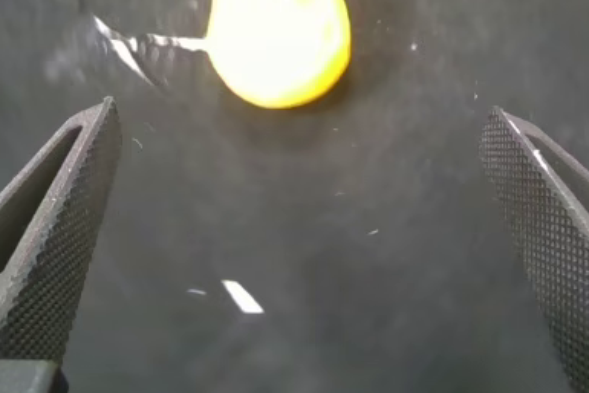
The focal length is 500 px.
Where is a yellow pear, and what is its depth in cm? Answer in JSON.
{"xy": [277, 40], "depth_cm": 20.9}
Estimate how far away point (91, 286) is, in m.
0.261
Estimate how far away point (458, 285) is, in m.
0.229
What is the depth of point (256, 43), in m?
0.211
